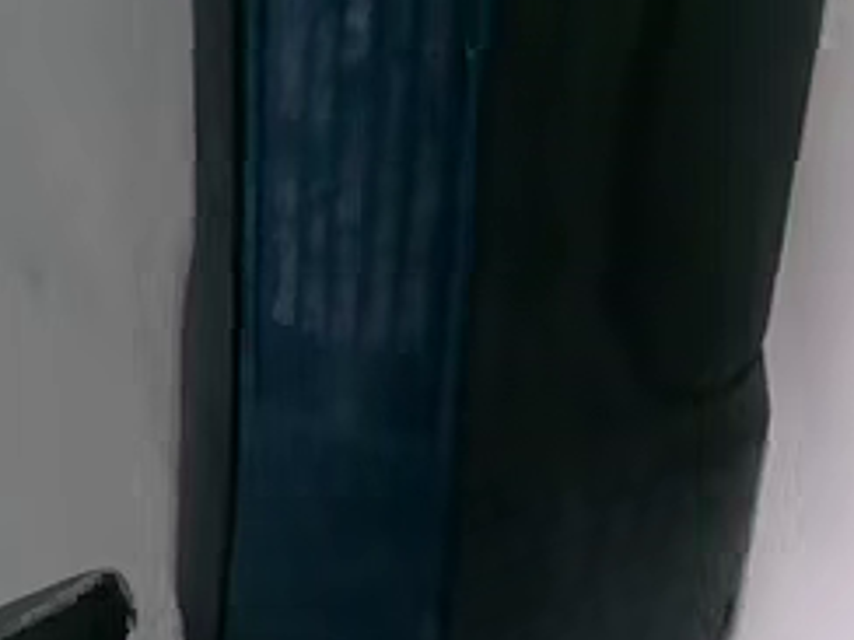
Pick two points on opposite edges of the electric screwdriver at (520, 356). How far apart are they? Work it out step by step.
Actual span ≈ 3.6 cm
Edge pixels: (186, 351), (760, 360)
Span in pixels = √((760 - 186)² + (360 - 351)²) = 574 px
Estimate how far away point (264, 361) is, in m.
0.08
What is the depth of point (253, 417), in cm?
7.7
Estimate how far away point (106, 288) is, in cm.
10.7
